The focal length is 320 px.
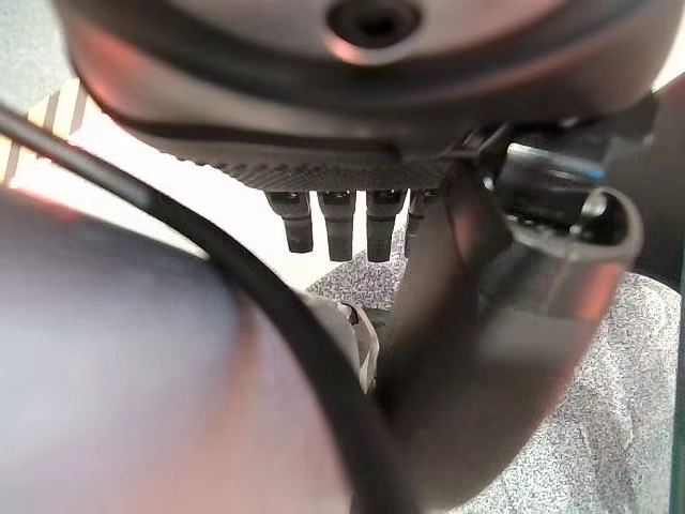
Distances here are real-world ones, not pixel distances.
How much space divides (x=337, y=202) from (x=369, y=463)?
8.7 cm

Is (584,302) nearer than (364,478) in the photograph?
Yes

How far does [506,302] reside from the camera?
0.173 feet

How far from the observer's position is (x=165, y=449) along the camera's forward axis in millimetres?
61

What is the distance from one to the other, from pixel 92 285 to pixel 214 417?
3.5 cm

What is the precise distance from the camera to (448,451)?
74 mm

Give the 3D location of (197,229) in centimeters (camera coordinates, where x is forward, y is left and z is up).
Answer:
(7.7, 3.8, 1.0)

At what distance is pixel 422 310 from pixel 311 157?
1.54 inches

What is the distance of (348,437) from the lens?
80 mm

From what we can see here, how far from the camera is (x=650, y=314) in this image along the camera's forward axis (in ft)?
1.773

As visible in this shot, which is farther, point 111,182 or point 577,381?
point 577,381

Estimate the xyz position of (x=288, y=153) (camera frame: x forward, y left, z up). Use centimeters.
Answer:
(6.8, 1.5, 2.4)

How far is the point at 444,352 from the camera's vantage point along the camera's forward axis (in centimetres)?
6.2

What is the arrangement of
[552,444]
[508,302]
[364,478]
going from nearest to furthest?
1. [508,302]
2. [364,478]
3. [552,444]

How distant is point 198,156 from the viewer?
0.070 m

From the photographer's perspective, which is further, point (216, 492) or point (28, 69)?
point (28, 69)

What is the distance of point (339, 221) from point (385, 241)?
2.7 centimetres

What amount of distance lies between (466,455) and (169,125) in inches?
3.65

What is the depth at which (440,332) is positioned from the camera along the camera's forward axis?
0.203 ft

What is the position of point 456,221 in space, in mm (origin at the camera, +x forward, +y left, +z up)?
(59, -18, 9)

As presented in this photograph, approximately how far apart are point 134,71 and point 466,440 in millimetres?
93

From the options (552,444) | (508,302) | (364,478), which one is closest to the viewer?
(508,302)

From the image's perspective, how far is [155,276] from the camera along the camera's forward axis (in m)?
0.068
